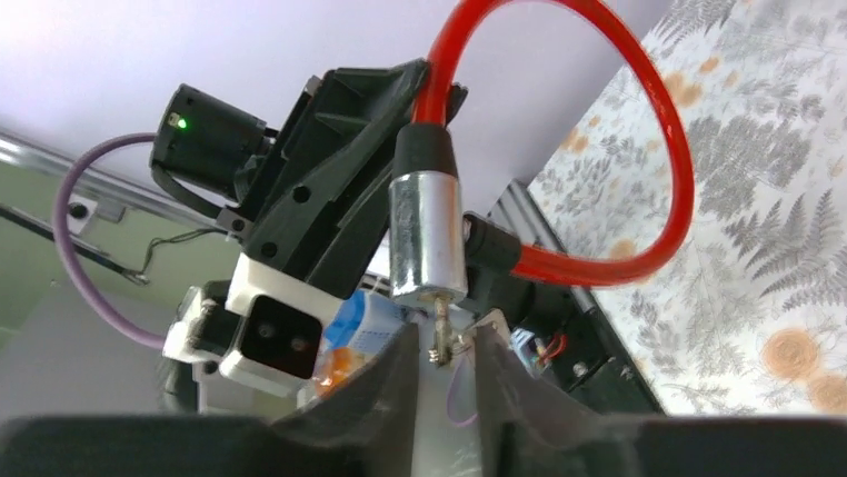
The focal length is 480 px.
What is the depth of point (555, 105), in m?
0.76
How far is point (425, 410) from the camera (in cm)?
80.3
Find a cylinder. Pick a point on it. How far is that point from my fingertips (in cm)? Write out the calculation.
Where the fingertips would meet: at (447, 331), depth ≈ 14.9 cm
Cylinder: at (427, 244), depth ≈ 13.9 cm
Ahead = object depth − fingertip depth = 13.9 − 14.9 = -1.0 cm
Right of the fingertips ≈ -0.6 cm
Down from the fingertips ≈ -2.6 cm
Distance = √(ahead² + right² + down²) = √((-1.0)² + (-0.6)² + (-2.6)²) = 2.8 cm
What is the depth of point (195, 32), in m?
0.61
